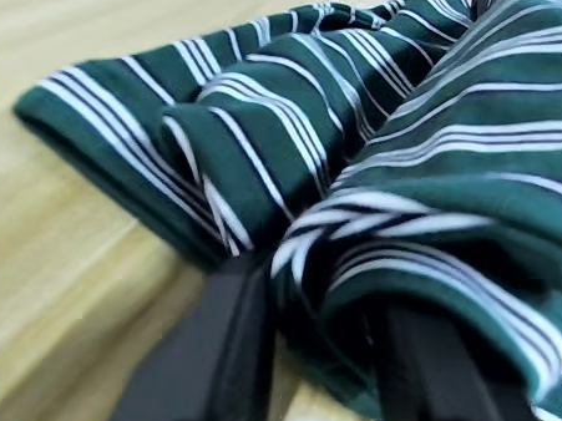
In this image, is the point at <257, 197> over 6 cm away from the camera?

yep

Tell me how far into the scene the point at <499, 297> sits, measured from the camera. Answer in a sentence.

As far as I can tell, the point at <499, 297> is 6.4 cm from the camera.

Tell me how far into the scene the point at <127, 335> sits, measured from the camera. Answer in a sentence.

The point at <127, 335> appears at a camera distance of 9.3 cm.

